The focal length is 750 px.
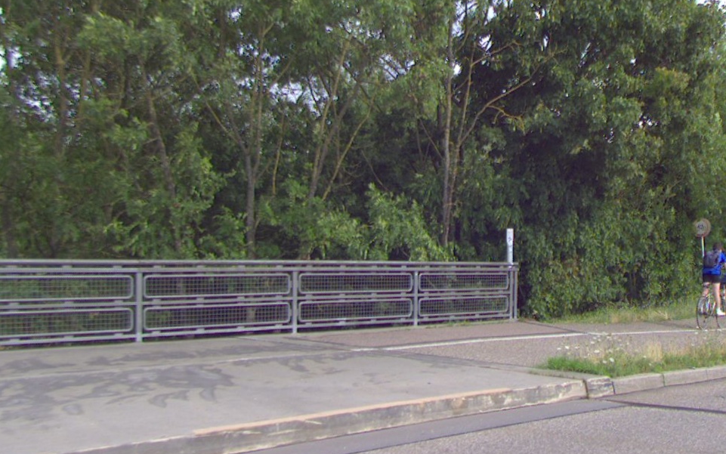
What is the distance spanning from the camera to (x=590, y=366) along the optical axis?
8.31m

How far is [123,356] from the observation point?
845 centimetres

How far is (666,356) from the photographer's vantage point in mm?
9165

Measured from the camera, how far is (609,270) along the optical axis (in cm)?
1873

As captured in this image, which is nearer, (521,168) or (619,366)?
(619,366)

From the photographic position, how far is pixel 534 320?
503 inches

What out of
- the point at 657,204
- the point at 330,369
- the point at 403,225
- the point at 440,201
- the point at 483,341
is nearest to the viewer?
the point at 330,369

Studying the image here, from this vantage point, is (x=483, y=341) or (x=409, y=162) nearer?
(x=483, y=341)

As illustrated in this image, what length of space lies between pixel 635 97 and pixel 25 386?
32.8 ft

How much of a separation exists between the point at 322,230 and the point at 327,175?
2956 mm

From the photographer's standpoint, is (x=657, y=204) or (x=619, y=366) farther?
(x=657, y=204)

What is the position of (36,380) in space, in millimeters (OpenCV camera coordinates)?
(-2954, 1356, 7133)

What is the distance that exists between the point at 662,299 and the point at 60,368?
646 inches

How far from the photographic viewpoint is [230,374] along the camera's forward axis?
7.51 m

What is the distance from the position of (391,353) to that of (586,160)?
26.1 feet

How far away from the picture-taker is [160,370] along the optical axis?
7767 millimetres

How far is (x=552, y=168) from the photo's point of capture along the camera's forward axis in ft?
47.8

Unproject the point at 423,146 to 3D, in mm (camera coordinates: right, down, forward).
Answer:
(1387, -1749, 16860)

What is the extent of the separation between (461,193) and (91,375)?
27.7ft

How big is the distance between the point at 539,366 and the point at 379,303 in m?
5.54

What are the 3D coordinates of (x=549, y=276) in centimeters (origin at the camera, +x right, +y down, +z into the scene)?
(383, 96, 1503)

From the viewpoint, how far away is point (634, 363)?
8.69 m

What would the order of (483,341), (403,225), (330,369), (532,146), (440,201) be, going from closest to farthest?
(330,369), (483,341), (403,225), (440,201), (532,146)
